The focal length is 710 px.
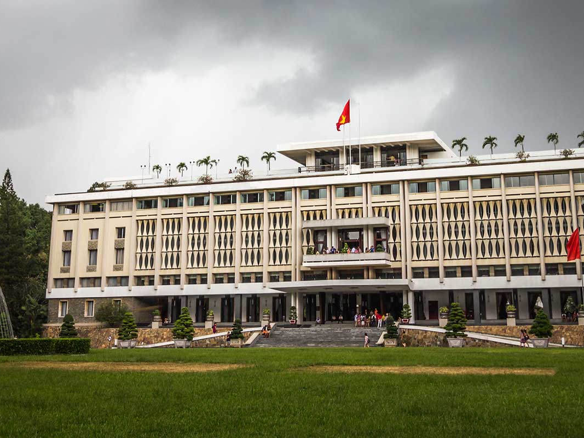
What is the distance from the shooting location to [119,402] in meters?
11.6

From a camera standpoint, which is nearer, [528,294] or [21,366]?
[21,366]

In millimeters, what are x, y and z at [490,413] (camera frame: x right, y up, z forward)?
(2872, -2811, 10336)

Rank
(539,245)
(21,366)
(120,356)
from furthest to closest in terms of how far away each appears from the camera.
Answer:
1. (539,245)
2. (120,356)
3. (21,366)

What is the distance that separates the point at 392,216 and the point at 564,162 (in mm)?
13570

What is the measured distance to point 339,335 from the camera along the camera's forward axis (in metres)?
45.9

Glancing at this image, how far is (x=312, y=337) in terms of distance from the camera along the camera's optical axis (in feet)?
149

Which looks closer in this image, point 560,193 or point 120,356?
point 120,356

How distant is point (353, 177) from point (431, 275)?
10.2m

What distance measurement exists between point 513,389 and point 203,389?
18.8 feet

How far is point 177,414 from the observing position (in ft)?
34.1

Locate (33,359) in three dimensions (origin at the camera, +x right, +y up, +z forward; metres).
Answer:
(-8.63, -4.69, 23.87)

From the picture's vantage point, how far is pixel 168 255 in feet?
202

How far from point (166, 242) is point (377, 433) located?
54.5m

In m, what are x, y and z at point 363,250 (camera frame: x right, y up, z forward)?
(5.63, -2.48, 56.36)

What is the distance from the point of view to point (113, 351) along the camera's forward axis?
3271cm

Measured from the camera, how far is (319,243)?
192 ft

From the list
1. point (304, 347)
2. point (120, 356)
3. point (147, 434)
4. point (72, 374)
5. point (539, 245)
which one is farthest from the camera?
point (539, 245)

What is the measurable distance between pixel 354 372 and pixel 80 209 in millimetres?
52002

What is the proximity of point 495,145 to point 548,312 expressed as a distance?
49.2 ft

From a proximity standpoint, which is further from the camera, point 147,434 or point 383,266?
point 383,266

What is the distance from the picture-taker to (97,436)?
8859 mm

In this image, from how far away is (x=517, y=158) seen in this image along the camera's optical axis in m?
56.0
